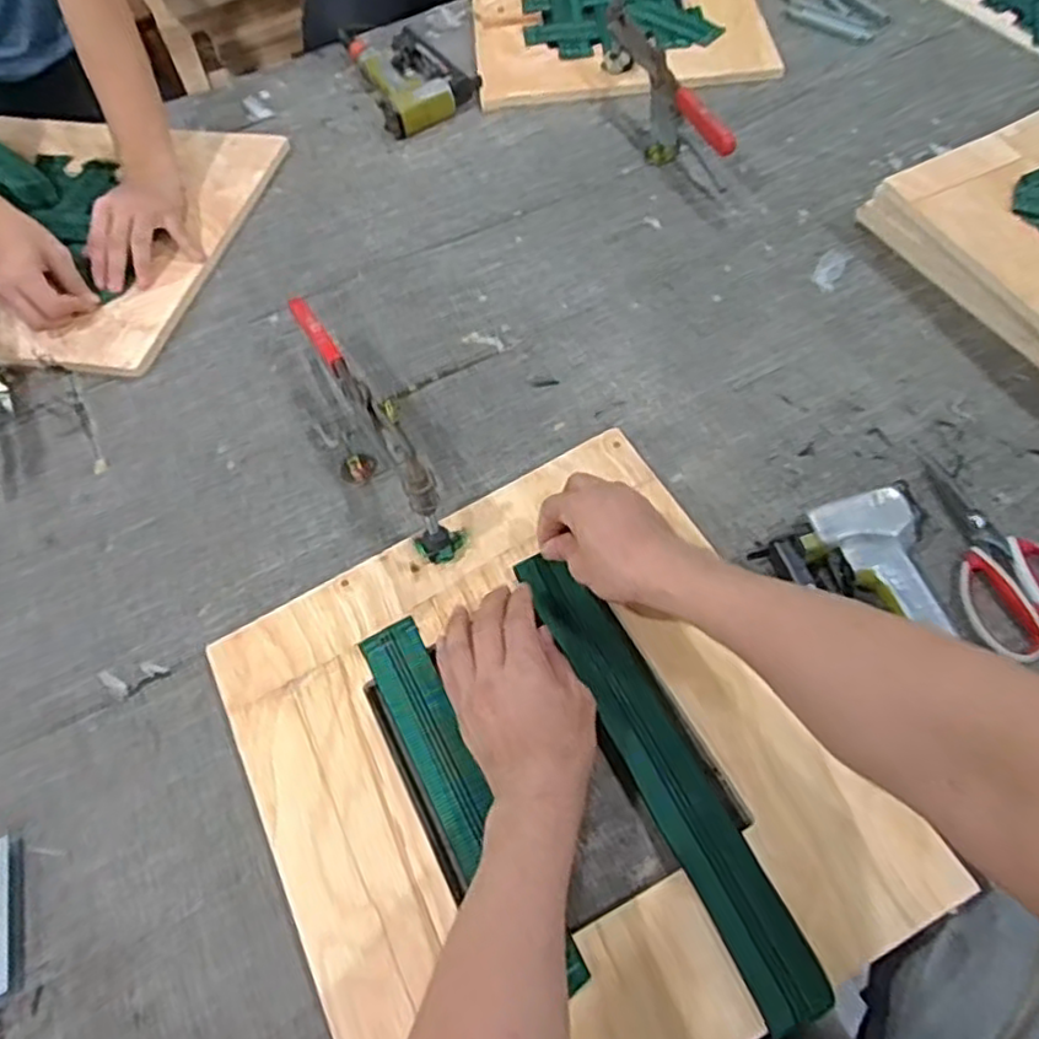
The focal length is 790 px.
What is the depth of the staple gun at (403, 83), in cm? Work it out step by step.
Edge pixels: (354, 35), (407, 139)
Physical size ~ 15.7 cm
Size in the image = sqrt((407 - 354)**2 + (139 - 35)**2) = 117 px
Depth = focal length * physical size / size in the image = 790 * 15.7 / 117 = 106.0 cm
